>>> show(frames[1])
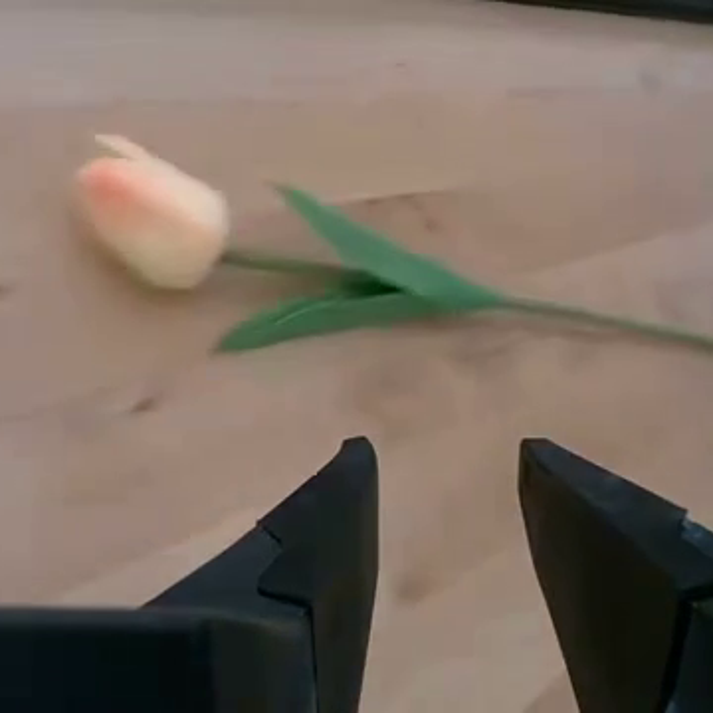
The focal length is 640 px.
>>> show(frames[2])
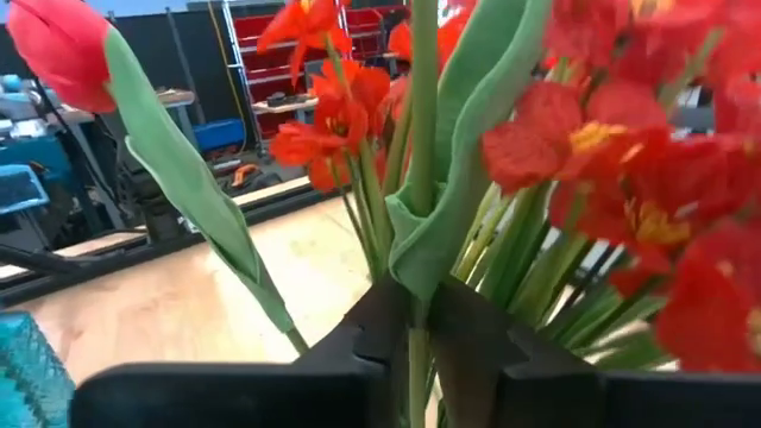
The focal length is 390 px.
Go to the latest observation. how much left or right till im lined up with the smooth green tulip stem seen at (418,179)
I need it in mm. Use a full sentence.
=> For the fingers to line up with the smooth green tulip stem seen at (418,179), the hand should shift 2 mm left.
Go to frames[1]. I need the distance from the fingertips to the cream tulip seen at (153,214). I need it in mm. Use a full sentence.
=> From the end effector fingertips to the cream tulip seen at (153,214) it is 127 mm.
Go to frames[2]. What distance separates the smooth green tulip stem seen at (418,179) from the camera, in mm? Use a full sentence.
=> The depth of the smooth green tulip stem seen at (418,179) is 87 mm.
